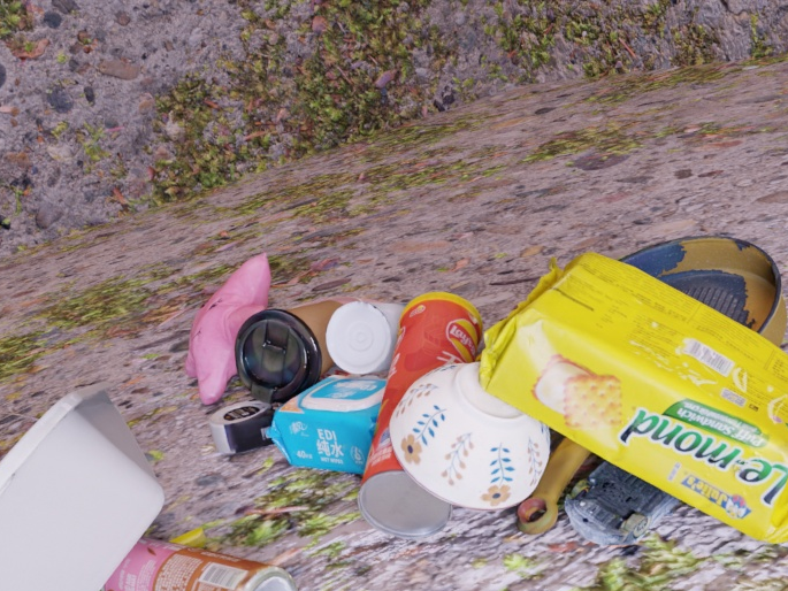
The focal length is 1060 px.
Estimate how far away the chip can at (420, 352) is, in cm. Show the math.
Opposite edges: (445, 291), (400, 537)
True span parallel to the image plane ≈ 19.4 cm
Span in the image = √((445 - 400)² + (537 - 291)²) = 250 px
Distance from the camera = focal length × true span / span in the image = 1060 × 19.4 / 250 = 82.3 cm
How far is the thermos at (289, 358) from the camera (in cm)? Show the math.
Opposite edges: (235, 359), (332, 360)
True span parallel to the image plane ≈ 9.6 cm
Span in the image = √((332 - 235)² + (360 - 359)²) = 97 px
Distance from the camera = focal length × true span / span in the image = 1060 × 9.6 / 97 = 104.9 cm
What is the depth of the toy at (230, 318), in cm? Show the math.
Opposite edges: (265, 255), (200, 399)
True span parallel to the image plane ≈ 18.3 cm
Span in the image = √((265 - 200)² + (399 - 255)²) = 158 px
Distance from the camera = focal length × true span / span in the image = 1060 × 18.3 / 158 = 122.8 cm
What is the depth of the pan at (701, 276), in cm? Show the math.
Opposite edges: (730, 238), (601, 545)
True span parallel to the image plane ≈ 26.3 cm
Span in the image = √((730 - 601)² + (545 - 238)²) = 333 px
Distance from the camera = focal length × true span / span in the image = 1060 × 26.3 / 333 = 83.7 cm
